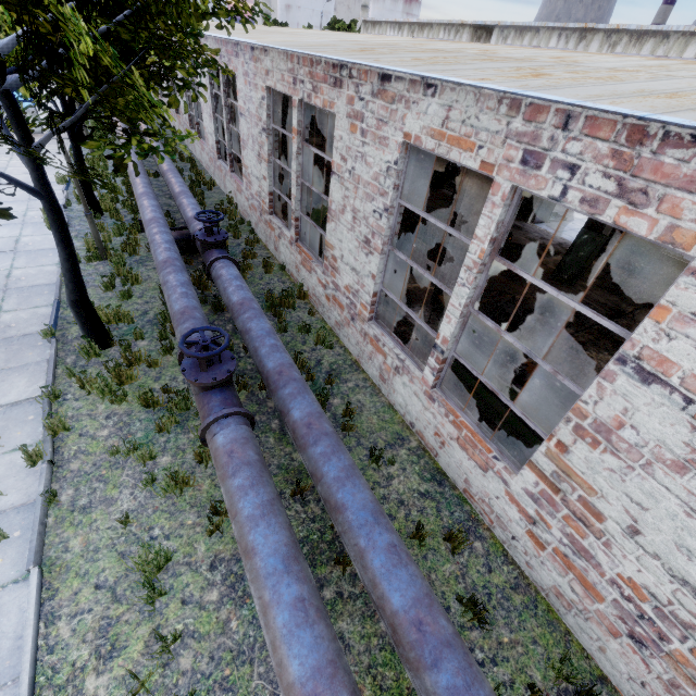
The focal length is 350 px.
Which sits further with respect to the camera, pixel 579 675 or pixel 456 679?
pixel 579 675

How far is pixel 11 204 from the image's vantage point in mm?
11422

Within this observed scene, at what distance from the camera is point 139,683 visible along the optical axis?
3.33m

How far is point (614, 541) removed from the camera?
3.58m

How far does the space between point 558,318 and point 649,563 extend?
7876 millimetres

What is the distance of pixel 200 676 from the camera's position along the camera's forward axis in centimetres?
362

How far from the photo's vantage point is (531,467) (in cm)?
427

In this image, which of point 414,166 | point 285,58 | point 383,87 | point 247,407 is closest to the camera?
point 383,87

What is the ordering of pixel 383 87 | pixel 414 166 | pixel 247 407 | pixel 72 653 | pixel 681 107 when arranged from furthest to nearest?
1. pixel 414 166
2. pixel 247 407
3. pixel 383 87
4. pixel 72 653
5. pixel 681 107

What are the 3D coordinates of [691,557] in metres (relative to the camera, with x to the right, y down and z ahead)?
(2.98, 1.82, 3.02)

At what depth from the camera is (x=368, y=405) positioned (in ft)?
22.1

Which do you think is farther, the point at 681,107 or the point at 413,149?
the point at 413,149

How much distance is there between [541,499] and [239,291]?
235 inches

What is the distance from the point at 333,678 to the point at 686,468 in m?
3.38

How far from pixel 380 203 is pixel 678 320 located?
417cm

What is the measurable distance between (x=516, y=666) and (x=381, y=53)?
9.28 m

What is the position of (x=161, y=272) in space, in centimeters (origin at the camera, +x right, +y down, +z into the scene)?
(-388, -157, 723)

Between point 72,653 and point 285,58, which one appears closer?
point 72,653

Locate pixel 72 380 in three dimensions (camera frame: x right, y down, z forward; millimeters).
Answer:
(-5013, 583, 6328)

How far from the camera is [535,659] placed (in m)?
4.07

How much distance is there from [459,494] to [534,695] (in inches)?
90.3

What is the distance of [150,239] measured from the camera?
27.2ft

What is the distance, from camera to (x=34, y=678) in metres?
3.45
